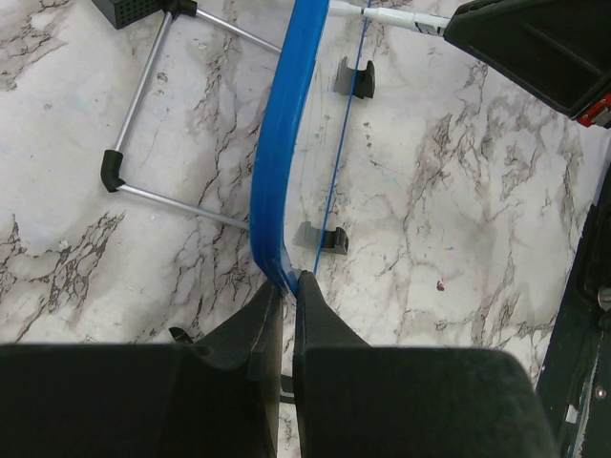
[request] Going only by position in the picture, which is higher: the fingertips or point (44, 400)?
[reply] the fingertips
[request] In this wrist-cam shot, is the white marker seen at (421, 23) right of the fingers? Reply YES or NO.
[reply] YES
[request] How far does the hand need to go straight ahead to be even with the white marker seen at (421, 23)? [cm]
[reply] ~14.5 cm
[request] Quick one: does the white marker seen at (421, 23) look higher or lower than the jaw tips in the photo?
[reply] higher
